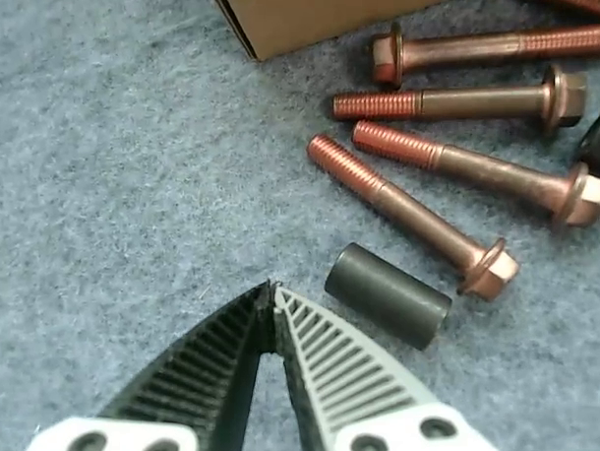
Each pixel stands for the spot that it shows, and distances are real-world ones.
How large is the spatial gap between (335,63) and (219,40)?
4.7 centimetres

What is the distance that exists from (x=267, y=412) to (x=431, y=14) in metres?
0.145

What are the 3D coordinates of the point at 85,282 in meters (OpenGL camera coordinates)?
(-0.080, -0.021, -0.166)

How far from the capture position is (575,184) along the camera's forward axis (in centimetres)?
12.1

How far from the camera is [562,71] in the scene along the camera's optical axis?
5.59 inches

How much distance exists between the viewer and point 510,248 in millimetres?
137

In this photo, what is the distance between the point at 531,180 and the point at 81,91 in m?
0.169

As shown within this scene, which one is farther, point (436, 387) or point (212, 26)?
point (212, 26)

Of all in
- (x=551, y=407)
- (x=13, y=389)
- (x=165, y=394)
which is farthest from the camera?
(x=13, y=389)

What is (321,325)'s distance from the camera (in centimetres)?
10.8

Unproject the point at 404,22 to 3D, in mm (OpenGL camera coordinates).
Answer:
(37, 71, -157)

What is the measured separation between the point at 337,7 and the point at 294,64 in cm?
2.6

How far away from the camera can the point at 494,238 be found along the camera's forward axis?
0.453 feet

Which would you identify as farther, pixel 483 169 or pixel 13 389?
pixel 13 389

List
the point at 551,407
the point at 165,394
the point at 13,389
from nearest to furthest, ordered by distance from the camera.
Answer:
the point at 165,394 → the point at 551,407 → the point at 13,389

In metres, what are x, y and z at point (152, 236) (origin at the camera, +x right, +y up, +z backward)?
(-0.054, -0.004, -0.163)

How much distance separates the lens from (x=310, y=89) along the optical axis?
0.160 metres

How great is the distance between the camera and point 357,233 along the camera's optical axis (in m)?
0.147

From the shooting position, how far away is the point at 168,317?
0.512 ft

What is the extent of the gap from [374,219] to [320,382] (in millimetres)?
70

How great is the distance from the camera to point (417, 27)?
0.156 meters

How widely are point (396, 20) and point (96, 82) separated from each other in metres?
0.119

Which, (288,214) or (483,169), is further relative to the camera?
(288,214)
